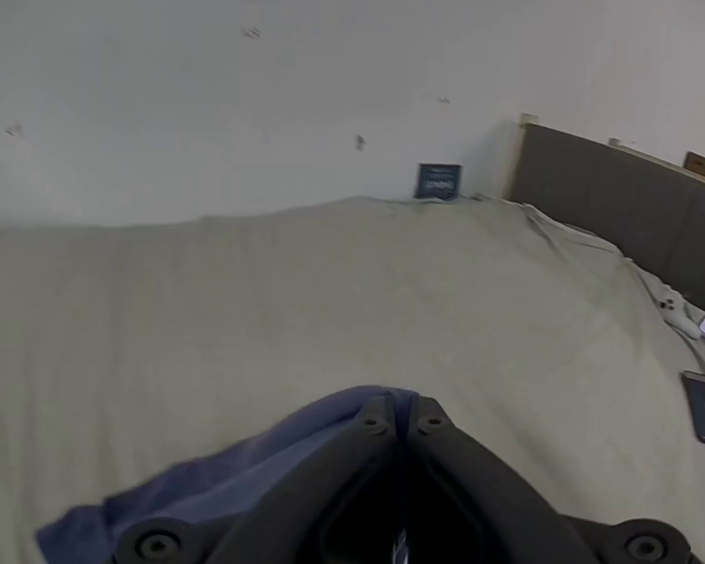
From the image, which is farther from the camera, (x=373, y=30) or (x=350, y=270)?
(x=373, y=30)

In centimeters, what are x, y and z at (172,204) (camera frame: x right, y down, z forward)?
(-46.6, -18.5, 83.0)

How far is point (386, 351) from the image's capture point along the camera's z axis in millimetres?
458

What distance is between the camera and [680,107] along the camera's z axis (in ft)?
5.240

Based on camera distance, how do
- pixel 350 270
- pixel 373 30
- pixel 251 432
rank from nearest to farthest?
pixel 251 432, pixel 350 270, pixel 373 30

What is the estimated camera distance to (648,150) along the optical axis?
1618 mm

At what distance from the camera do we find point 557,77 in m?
1.079

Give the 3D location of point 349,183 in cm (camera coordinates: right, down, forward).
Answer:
(-1.2, -28.5, 100.5)

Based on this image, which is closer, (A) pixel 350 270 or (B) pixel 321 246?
(A) pixel 350 270

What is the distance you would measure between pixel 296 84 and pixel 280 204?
32.5cm

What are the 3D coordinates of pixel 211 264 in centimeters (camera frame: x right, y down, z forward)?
(-25.1, -2.6, 60.4)

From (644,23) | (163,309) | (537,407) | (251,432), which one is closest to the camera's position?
(251,432)

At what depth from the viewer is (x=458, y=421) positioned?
0.365 meters

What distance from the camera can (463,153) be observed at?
1.105 meters

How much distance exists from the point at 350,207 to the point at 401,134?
0.284 meters

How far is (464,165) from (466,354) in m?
0.872

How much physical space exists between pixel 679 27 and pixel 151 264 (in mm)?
3011

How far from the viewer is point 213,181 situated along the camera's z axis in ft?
2.775

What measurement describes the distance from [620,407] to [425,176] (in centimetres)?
90.3

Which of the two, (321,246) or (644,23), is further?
(644,23)

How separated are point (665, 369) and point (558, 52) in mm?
1238

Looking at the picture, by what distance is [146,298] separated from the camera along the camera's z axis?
49.3 centimetres

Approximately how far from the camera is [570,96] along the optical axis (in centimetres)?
115.3
